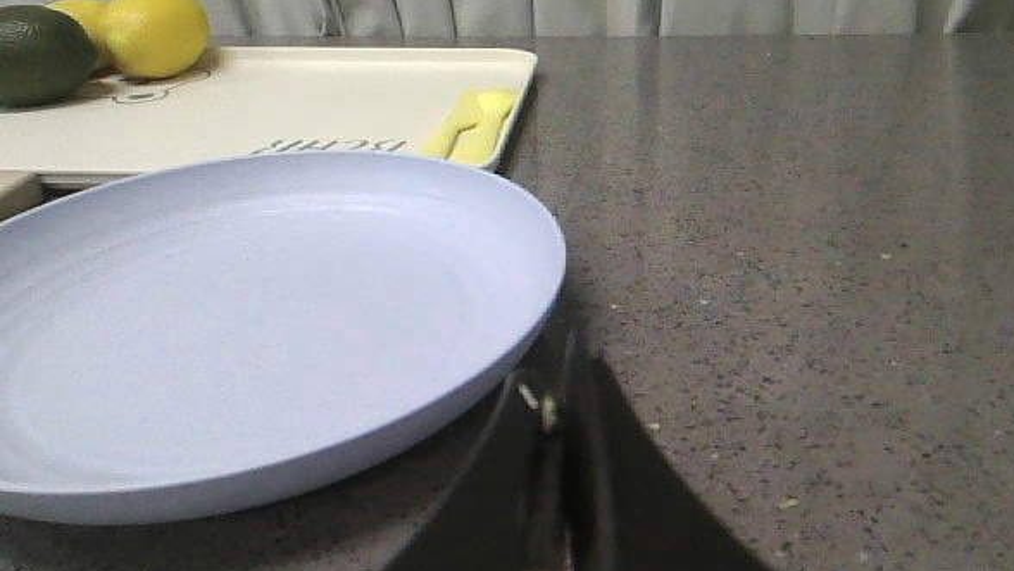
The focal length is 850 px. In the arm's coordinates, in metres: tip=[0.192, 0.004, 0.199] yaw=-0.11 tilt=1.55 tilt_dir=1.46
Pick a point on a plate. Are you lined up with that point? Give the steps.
Plate: pixel (261, 325)
Spot straight below the gripper: below the image
Gap right in the image ≈ -0.116 m
Gap up in the image ≈ 0.179 m
Image right, in the arm's axes = (cos(yaw), sin(yaw)) = (cos(-0.11), sin(-0.11)) = (0.994, -0.110)
Image up, in the arm's axes = (-sin(yaw), cos(yaw)) = (0.110, 0.994)
Move = gap right × image right + gap up × image up = -0.116 × (0.994, -0.110) + 0.179 × (0.110, 0.994) = (-0.096, 0.191) m
Target = tip + move = (0.192, 0.004) + (-0.096, 0.191) = (0.096, 0.195) m
Distance to move = √((-0.096)² + 0.191²) = 0.214 m
Lined up (within 0.02 m)? 0.214 ≥ 0.02, so no
